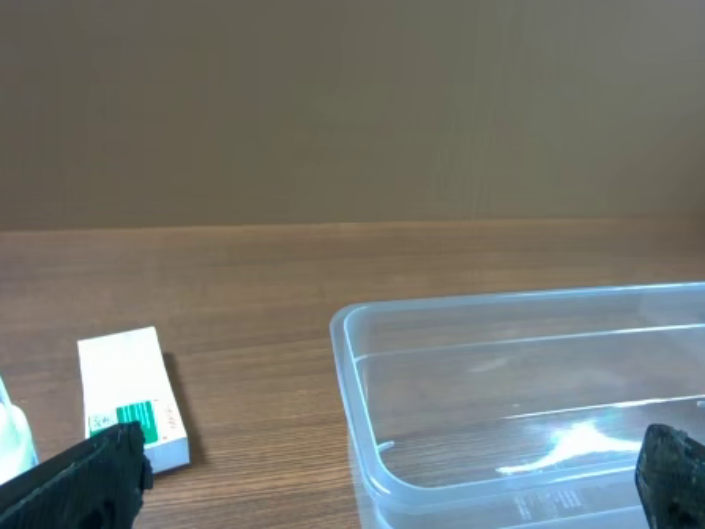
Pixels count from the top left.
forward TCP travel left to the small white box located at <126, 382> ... 7 inches
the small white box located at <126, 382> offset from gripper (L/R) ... 7 inches left
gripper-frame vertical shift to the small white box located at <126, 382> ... 5 inches down
